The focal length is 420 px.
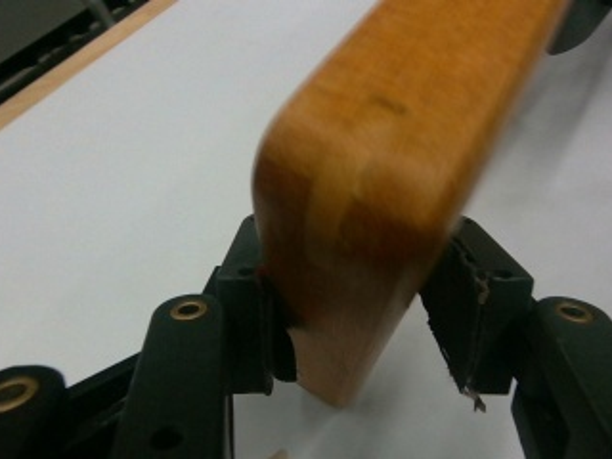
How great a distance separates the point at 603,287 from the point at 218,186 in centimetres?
17.7

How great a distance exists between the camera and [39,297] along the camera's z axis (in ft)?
0.669

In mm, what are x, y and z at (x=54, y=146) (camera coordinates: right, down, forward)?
(-171, -56, 285)

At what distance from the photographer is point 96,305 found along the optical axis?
0.633 feet

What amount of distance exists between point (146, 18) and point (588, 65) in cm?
36.4

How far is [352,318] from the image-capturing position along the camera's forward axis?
0.074 m

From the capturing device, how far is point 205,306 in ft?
0.240

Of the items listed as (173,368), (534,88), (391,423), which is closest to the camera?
(173,368)

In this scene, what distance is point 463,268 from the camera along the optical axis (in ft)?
0.256

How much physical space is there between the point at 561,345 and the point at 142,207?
0.211m

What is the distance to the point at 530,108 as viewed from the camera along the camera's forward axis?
20.8 centimetres

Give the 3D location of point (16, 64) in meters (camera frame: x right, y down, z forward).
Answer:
(-0.953, -0.545, 1.384)

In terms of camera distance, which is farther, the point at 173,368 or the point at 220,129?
the point at 220,129

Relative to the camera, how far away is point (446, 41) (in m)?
0.063

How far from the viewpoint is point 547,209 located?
0.558 feet

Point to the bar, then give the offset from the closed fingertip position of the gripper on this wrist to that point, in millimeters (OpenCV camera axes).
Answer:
(391, 144), offset (-2, -13, -57)

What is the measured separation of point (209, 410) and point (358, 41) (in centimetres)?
5.7

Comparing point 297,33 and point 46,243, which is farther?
point 297,33
